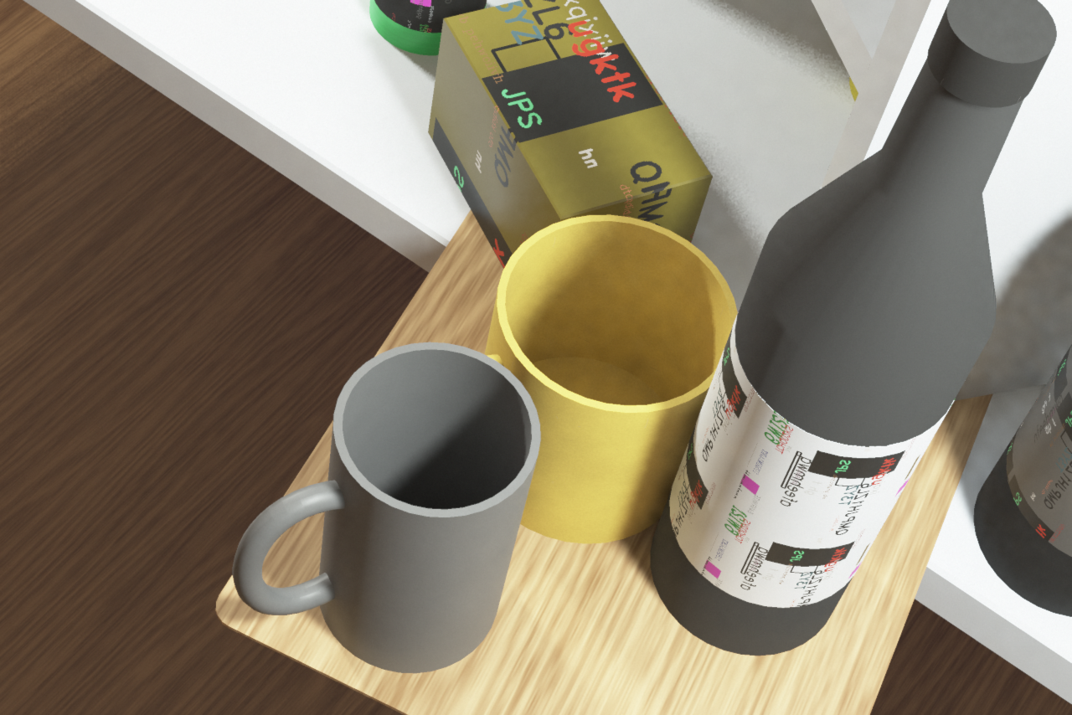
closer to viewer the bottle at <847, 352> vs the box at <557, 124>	The bottle
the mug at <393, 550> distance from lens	63 cm
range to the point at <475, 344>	79 cm
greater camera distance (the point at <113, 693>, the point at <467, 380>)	The point at <113, 693>
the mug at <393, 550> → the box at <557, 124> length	22 cm
